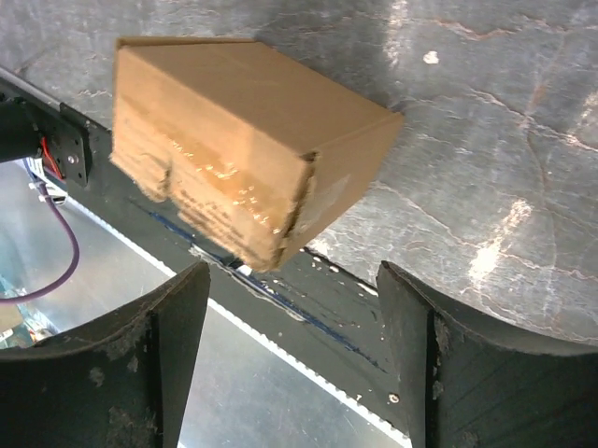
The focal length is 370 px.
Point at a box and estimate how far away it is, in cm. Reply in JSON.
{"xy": [260, 147], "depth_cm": 13.8}
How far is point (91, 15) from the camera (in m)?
0.309
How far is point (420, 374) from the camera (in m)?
0.098
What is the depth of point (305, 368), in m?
0.335
